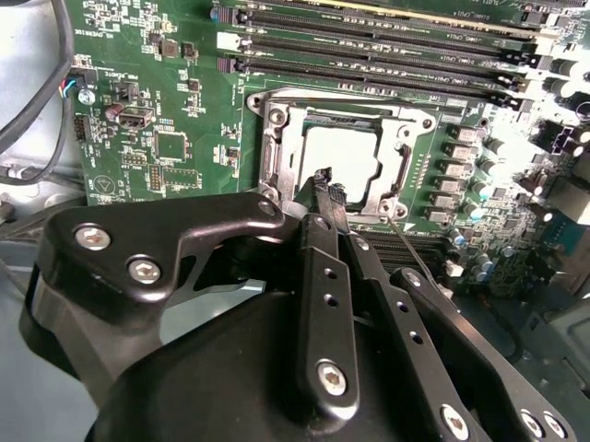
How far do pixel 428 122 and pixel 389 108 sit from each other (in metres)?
0.024

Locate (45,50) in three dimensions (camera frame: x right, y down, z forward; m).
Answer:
(-0.130, -0.089, 0.189)

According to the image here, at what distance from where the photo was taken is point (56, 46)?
0.188 m

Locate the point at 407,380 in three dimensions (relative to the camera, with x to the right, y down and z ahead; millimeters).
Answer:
(23, 32, 72)

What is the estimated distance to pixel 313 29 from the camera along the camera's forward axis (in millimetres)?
173

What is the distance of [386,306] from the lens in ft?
0.299

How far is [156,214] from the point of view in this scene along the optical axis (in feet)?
0.284

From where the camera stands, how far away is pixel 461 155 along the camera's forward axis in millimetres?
203

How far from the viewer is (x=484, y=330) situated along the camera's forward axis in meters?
0.235

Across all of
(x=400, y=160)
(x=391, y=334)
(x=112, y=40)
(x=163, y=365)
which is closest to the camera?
(x=163, y=365)

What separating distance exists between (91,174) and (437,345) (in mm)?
201

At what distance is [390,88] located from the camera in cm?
18.9

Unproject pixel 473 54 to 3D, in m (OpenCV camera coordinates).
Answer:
(0.090, -0.083, 0.181)

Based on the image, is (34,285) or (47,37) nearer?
(34,285)

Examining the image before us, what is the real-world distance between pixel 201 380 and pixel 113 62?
6.93 inches

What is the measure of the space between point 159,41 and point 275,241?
0.129 meters

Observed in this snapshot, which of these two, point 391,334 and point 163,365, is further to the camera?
point 391,334

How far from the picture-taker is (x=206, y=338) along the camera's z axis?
6.9cm

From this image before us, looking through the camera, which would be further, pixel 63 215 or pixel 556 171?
pixel 556 171

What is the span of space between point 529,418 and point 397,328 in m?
0.032

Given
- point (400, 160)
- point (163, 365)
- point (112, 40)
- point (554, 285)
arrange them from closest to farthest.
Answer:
point (163, 365) < point (112, 40) < point (400, 160) < point (554, 285)

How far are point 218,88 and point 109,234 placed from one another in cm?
13.4

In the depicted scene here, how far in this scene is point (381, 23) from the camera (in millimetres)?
173
